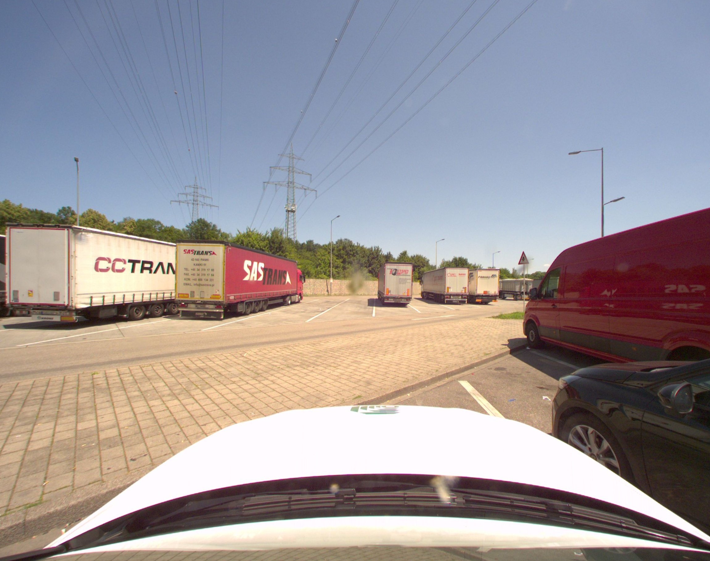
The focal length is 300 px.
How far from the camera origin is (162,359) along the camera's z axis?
6.85 meters

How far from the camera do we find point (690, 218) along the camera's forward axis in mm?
3625

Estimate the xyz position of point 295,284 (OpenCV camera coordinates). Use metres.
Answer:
(-5.48, 0.41, 28.18)

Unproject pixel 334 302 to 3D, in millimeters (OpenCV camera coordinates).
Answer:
(-2080, 2364, 32070)

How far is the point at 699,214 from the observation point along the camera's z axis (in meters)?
3.55

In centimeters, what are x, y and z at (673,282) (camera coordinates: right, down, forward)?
(426, 2, 375)

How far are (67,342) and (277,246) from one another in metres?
37.0

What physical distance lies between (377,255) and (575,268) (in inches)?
2193

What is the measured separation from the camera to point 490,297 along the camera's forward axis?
32172 millimetres

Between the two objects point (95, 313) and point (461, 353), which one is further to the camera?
point (95, 313)

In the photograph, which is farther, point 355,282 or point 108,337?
point 355,282

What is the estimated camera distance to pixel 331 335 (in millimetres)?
10288

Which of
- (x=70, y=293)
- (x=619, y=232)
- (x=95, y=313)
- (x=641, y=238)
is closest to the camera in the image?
(x=641, y=238)

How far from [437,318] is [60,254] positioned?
54.2 ft

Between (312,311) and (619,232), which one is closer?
(619,232)

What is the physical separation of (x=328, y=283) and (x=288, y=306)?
2397 cm

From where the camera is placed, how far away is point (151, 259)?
16.0 m

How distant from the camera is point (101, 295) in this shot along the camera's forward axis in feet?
43.3

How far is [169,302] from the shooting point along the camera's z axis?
17.6 m

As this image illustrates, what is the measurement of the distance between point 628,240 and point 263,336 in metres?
9.82

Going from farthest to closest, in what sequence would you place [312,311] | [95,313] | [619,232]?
[312,311] > [95,313] > [619,232]

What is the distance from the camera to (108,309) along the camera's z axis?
13512mm

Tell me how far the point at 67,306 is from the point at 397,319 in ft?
46.7
